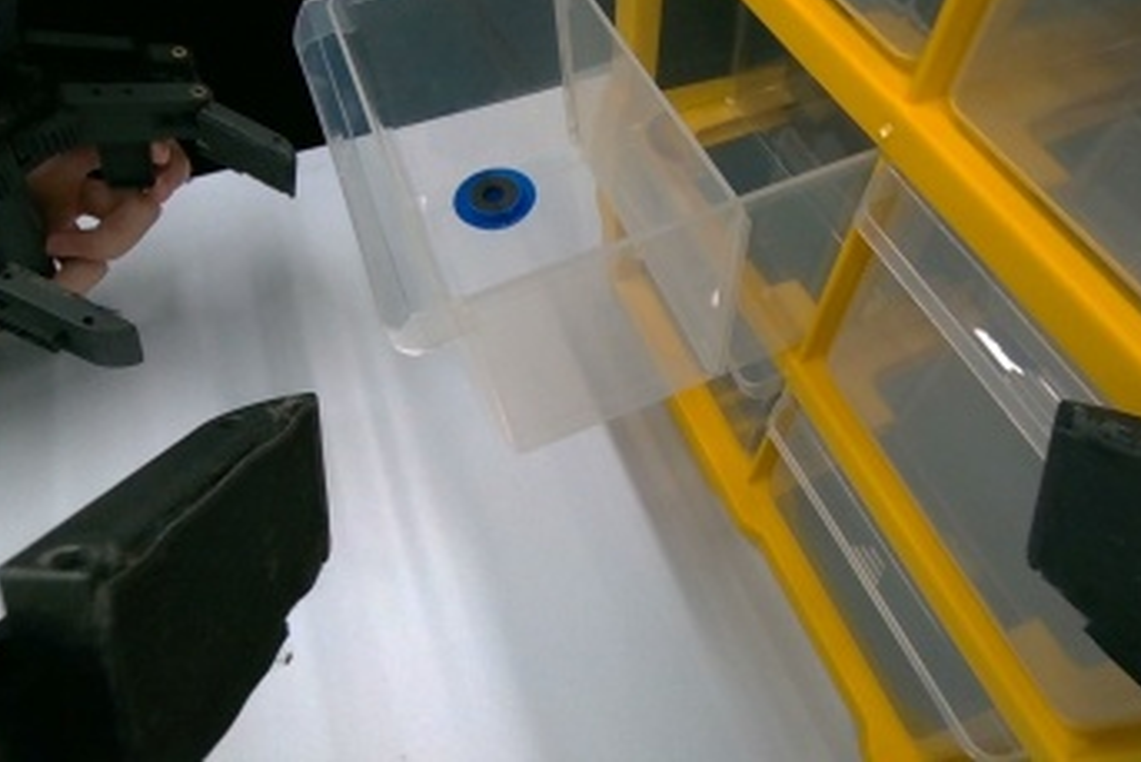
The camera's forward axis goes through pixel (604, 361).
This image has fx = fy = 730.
- Determine the 3D coordinates of the blue disc in the camera frame, defined as x right, y down, z forward, and express them in inches.
= (-1.5, -2.3, 10.0)
